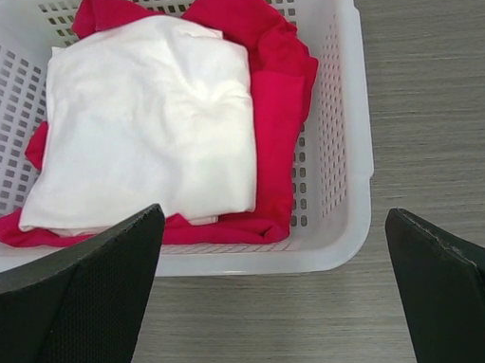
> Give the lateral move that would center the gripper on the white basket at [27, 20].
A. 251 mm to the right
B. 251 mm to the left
B. 251 mm to the left
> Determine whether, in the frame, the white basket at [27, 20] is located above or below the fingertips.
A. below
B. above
B. above
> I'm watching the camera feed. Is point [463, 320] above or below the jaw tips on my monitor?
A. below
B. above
A. below
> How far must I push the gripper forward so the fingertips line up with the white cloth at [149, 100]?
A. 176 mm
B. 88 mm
A. 176 mm
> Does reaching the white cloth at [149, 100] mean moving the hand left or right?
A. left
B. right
A. left
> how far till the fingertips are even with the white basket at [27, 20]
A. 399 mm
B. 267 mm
B. 267 mm
